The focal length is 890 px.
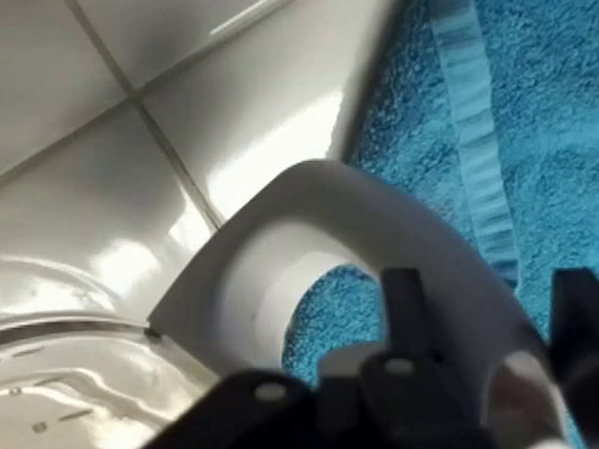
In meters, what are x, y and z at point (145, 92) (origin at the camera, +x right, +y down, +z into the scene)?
(-0.044, -0.038, 0.258)

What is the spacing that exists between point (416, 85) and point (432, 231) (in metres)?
0.097

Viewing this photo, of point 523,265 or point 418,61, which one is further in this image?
point 523,265

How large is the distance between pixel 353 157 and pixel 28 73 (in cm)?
10.3

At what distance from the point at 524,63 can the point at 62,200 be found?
155 millimetres

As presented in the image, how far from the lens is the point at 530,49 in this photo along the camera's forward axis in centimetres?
29.3

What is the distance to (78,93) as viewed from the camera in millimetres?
251

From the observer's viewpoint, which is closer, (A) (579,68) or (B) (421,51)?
(B) (421,51)

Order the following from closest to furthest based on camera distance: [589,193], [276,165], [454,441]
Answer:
[454,441] < [276,165] < [589,193]

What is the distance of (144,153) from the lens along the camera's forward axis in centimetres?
26.5

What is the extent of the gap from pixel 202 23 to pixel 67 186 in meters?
0.062

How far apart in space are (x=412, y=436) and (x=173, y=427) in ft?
0.102

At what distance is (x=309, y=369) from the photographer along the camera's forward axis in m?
0.309

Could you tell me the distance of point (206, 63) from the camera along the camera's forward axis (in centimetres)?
26.1

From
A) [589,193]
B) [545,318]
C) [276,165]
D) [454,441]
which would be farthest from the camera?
[545,318]

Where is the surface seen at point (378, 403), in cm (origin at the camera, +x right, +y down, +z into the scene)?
(1.1, 2.4, 11.8)

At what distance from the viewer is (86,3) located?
243 mm

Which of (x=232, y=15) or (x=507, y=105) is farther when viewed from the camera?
(x=507, y=105)

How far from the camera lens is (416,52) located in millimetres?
268

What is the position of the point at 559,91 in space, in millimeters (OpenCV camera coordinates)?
(89, -46, 300)

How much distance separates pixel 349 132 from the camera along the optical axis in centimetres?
28.8

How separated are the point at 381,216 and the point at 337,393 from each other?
0.231 ft

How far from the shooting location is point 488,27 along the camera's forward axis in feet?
0.936
